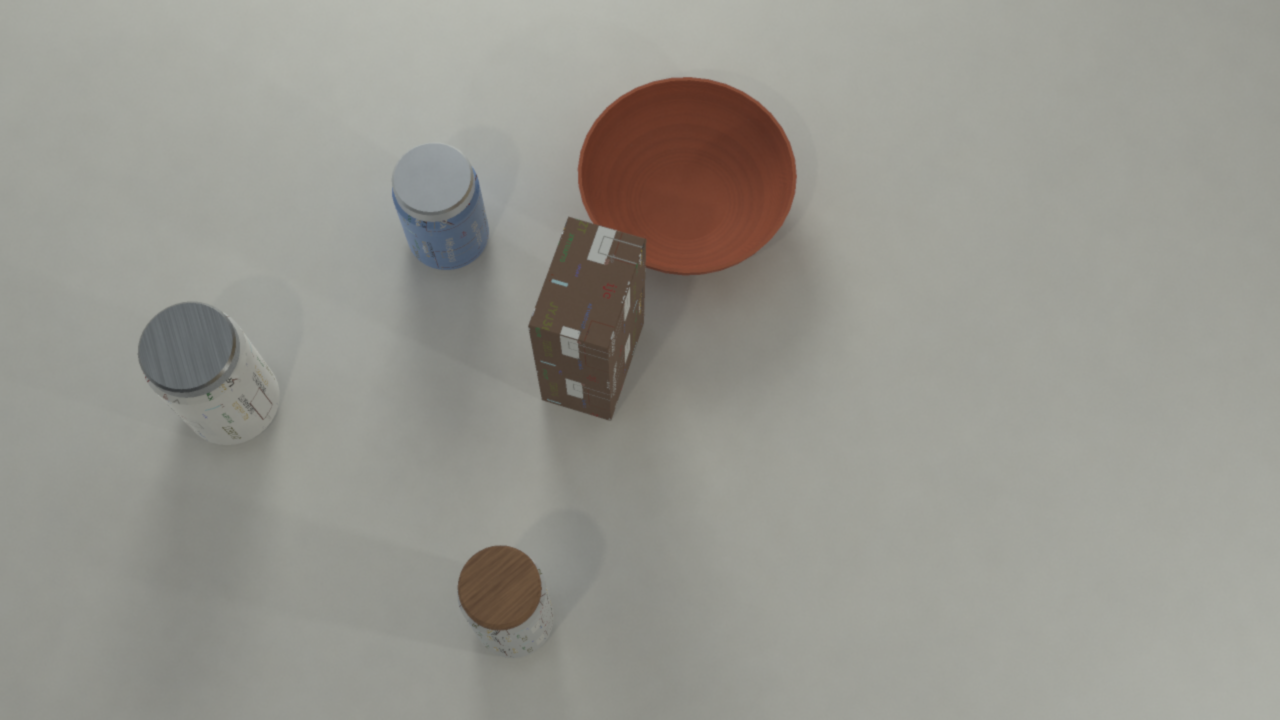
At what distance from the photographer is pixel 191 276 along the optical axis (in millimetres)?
1142

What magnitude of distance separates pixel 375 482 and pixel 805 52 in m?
0.525

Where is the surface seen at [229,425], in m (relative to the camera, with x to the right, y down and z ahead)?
(-0.309, 0.049, 1.046)

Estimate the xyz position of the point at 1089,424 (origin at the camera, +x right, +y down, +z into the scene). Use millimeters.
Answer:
(357, 51, 1104)

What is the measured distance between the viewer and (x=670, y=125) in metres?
1.171

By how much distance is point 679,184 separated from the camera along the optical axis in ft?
3.836

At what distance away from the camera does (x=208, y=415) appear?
101.7cm

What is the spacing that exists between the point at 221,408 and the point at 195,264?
18.5 cm

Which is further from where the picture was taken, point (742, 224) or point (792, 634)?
point (742, 224)

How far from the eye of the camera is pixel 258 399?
1050 mm

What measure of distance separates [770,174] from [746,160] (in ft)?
0.094

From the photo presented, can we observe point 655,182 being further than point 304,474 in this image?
Yes

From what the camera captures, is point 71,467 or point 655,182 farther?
point 655,182

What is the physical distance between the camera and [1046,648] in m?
1.043

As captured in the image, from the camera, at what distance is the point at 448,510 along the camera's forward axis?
3.530 feet

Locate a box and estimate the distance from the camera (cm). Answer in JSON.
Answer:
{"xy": [589, 317], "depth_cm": 95.6}

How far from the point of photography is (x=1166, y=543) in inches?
42.17

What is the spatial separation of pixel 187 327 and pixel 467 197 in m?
0.226
